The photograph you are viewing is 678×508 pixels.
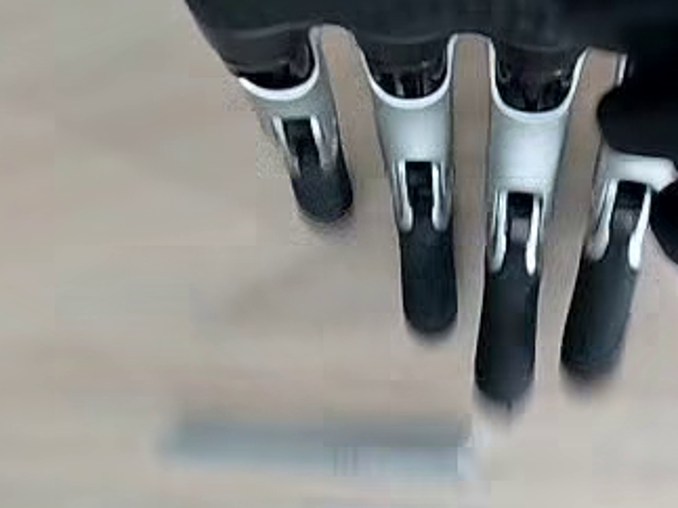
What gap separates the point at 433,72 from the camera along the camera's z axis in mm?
133

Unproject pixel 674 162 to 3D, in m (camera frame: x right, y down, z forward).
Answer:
(0.032, -0.009, 0.061)

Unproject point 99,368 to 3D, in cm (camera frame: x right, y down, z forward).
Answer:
(-10.9, 5.5, 33.1)

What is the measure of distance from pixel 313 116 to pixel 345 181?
0.086 feet

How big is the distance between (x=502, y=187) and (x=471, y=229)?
0.032m

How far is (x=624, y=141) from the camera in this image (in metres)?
0.068

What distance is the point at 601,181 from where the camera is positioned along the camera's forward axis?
132mm

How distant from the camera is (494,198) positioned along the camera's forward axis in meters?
0.151

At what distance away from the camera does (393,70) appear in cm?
13.0

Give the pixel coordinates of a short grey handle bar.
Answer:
(320,448)

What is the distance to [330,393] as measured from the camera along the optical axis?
27.2cm

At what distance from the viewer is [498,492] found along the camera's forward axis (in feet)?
0.839

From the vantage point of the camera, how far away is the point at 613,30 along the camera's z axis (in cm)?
6.1
